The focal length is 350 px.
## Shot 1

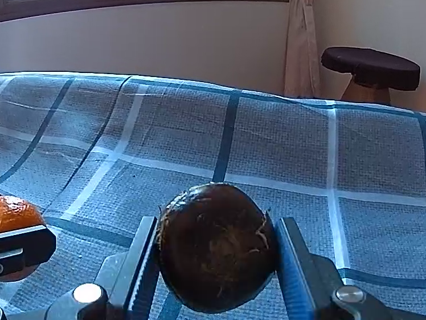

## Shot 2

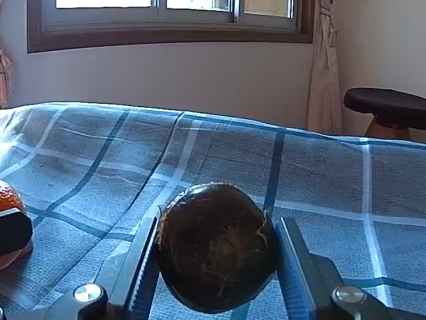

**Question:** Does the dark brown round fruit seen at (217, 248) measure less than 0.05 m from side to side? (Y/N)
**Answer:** Y.

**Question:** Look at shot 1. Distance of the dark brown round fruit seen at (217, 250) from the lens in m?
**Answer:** 0.101 m.

